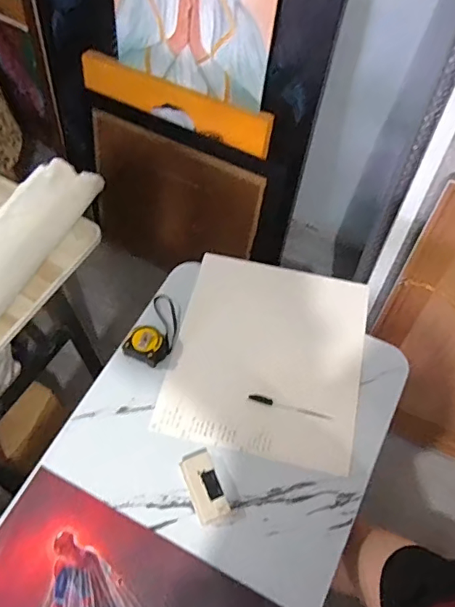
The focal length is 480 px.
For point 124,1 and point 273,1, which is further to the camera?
point 124,1

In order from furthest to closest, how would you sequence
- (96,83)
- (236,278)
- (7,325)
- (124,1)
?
1. (96,83)
2. (124,1)
3. (236,278)
4. (7,325)

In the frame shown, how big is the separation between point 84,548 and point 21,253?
0.514m

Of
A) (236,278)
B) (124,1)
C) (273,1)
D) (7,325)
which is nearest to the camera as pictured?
(7,325)

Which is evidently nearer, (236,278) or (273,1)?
(236,278)

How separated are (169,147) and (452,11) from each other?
78.0 centimetres

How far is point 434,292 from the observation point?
3.853 ft

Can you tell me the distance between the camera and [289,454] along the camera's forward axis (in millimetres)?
793

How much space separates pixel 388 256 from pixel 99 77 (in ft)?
3.259

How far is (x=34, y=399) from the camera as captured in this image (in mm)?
1264

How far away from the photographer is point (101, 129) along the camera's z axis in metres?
1.548

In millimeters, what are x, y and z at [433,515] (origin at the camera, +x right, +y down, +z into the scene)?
(591, 607, 1342)

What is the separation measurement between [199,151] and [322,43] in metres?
0.430

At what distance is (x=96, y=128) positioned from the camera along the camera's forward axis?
61.20 inches

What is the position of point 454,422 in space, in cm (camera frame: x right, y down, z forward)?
(65.8, 34.8, 137.8)

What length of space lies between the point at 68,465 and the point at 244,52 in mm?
1058

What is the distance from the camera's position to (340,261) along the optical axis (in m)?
1.778

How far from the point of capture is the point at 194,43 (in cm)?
128.8

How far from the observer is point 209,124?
4.548 feet

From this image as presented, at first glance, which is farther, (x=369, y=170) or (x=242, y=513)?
(x=369, y=170)

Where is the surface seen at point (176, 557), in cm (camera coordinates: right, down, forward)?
(-8.0, 40.1, 72.1)

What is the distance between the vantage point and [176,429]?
0.808 meters

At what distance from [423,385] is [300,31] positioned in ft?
3.213
